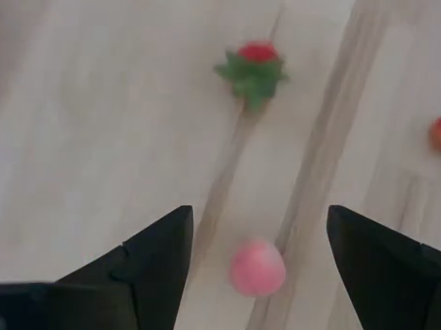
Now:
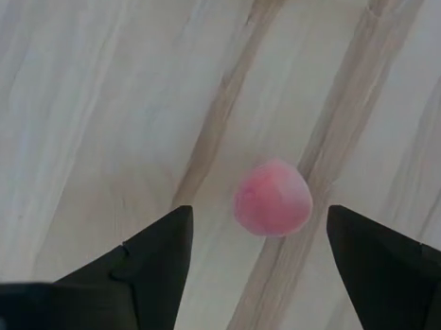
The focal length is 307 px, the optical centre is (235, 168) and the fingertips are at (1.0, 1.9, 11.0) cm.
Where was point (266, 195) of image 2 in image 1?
[250, 263]
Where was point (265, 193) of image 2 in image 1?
[249, 261]
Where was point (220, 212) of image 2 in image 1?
[219, 277]
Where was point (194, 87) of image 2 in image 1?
[197, 183]
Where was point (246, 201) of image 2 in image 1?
[237, 270]
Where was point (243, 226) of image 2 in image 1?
[236, 289]
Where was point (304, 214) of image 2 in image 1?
[281, 277]
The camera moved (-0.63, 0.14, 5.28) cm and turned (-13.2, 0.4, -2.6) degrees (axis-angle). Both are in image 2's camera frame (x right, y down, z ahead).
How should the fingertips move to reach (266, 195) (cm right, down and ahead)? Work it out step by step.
Match in image 1: (250, 263)
Lens distortion: small
Corrected for the turn = (250, 263) rotated by (13.2, -0.4, 2.6) degrees = (245, 190)
Shift in x = 245 - 266 = -21 px
Pixels from centre = 245 - 235 = 10 px
Depth = (focal length · move right - pixels from centre · move ahead) / shift = (307 · (-0.63) - 10 · 5.28) / (-21) = (-193.41 - 52.8) / (-21) = -246.21 / (-21) = 11.7 cm
Right of the camera = (x - centre x) · depth / focal length = (266 - 235) · 11.7 / 307 = 1.2 cm
Down from the camera = (y - centre y) · depth / focal length = (195 - 168) · 11.7 / 307 = 1.0 cm
From the fingertips = (right, down, depth) - fingertips = (1.2, 1.0, 11.7) - (1.0, 1.9, 11.0) = (0.2, -0.9, 0.7) cm
Is that point where the fingertips would close? maybe
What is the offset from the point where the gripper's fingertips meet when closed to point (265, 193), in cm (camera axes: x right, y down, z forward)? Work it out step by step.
Match in image 1: (249, 261)
Lens distortion: small
Corrected for the turn = (249, 261) rotated by (13.2, -0.4, 2.6) degrees = (244, 188)
Shift in x = 244 - 265 = -21 px
Pixels from centre = 244 - 235 = 9 px
Depth = (focal length · move right - pixels from centre · move ahead) / shift = (307 · (-0.63) - 9 · 5.28) / (-21) = (-193.41 - 47.52) / (-21) = -240.93 / (-21) = 11.5 cm
Right of the camera = (x - centre x) · depth / focal length = (265 - 235) · 11.5 / 307 = 1.1 cm
Down from the camera = (y - centre y) · depth / focal length = (193 - 168) · 11.5 / 307 = 0.9 cm
From the fingertips = (right, down, depth) - fingertips = (1.1, 0.9, 11.5) - (1.0, 1.9, 11.0) = (0.1, -1.0, 0.5) cm
Is that point where the fingertips would close? maybe
